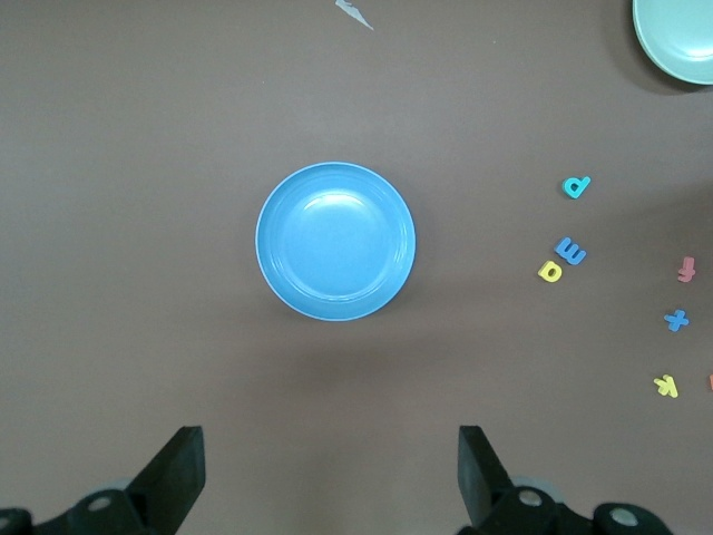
How much distance lies between the blue plate near column 335, row 241 and the surface at column 495, row 90, point to point? In m, please. Return JSON.
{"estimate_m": 0.272}
What depth does the camera see the surface at column 38, row 156 at? In m, please. Return JSON.
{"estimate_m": 0.538}
How far from the camera would you say the surface at column 495, row 90 is? In m, please. Return JSON.
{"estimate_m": 0.531}
